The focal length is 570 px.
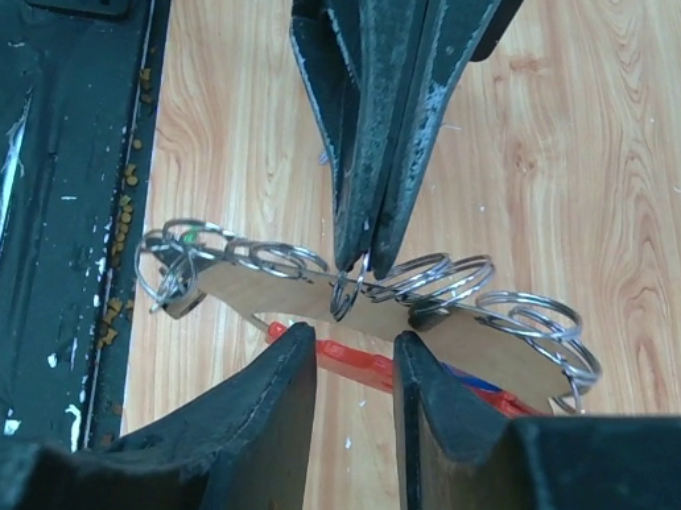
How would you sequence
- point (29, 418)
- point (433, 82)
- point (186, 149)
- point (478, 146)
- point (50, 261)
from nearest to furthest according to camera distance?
1. point (433, 82)
2. point (29, 418)
3. point (50, 261)
4. point (186, 149)
5. point (478, 146)

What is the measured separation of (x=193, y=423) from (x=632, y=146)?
469 mm

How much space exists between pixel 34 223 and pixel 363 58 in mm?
327

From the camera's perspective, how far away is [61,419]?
34.0 centimetres

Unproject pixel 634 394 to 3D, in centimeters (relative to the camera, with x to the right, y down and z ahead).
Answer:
(21.2, 10.1, 39.1)

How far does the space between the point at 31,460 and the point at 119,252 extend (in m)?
0.363

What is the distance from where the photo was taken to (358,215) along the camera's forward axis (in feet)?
0.390

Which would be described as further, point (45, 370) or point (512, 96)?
point (512, 96)

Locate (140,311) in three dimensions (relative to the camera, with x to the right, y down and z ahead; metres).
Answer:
(-0.125, 0.036, 0.364)

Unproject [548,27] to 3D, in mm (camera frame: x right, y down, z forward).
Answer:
(179, -196, 480)

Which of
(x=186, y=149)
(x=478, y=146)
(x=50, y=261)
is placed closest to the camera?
(x=50, y=261)

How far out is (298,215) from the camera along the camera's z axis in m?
0.397

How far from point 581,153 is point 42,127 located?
39.5 cm

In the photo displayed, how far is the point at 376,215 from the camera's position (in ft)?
0.392

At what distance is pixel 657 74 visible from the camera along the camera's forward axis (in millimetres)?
482

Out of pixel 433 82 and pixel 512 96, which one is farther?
pixel 512 96

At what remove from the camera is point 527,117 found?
44.9 centimetres

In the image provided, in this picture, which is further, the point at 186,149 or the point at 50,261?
the point at 186,149

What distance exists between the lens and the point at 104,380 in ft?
1.168

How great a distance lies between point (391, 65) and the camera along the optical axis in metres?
0.111

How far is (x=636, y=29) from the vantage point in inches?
19.46

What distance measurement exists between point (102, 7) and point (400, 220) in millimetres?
385
